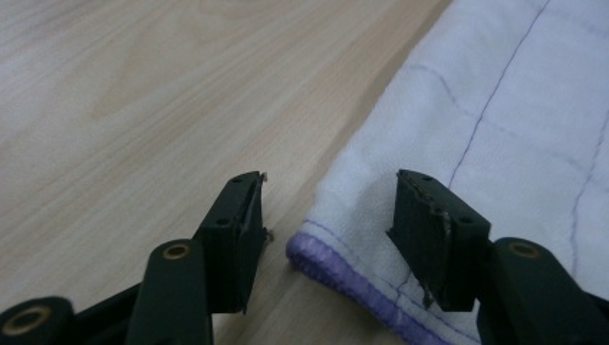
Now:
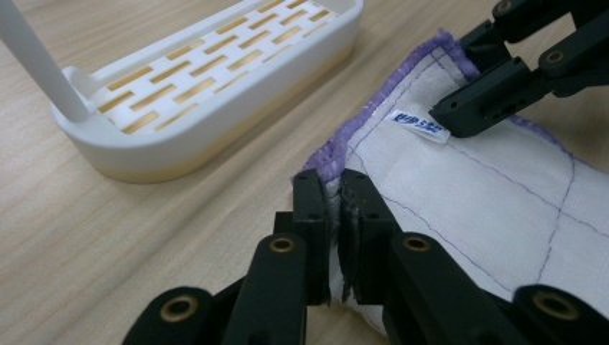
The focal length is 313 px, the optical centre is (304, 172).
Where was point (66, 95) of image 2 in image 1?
out of view
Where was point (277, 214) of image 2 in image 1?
on the gripper
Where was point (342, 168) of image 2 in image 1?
moved
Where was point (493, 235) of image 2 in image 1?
out of view
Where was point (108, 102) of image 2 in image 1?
out of view
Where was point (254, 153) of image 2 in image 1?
out of view
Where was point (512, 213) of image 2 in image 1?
out of view
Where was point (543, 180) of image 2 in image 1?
out of view
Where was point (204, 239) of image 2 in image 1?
out of view
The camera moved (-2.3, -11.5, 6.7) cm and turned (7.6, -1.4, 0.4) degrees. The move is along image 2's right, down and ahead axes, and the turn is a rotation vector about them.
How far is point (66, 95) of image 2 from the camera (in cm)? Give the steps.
Match in image 1: out of view, so can't triangulate
Depth by eye ≈ 10.2 cm
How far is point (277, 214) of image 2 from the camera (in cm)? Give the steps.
Match in image 1: it moves with the camera, so can't triangulate
Depth by eye ≈ 8.9 cm
